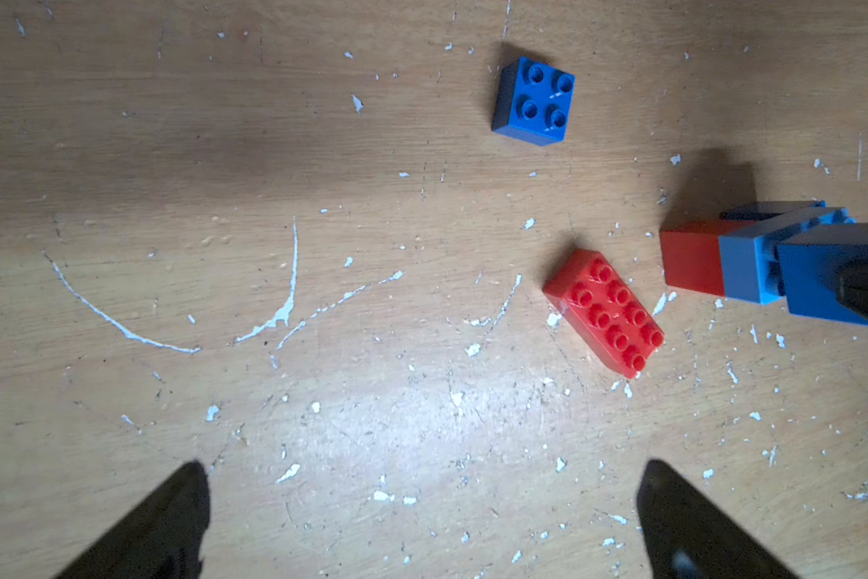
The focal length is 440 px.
Is the red block near 588,292's pixel x-coordinate greater than half the image width?
[1] yes
[2] no
1

If a level laser beam moves upward across the image from its bottom, which of the dark blue square lego brick near 536,88 or the red block near 588,292 does it cross first?
[1] the dark blue square lego brick
[2] the red block
2

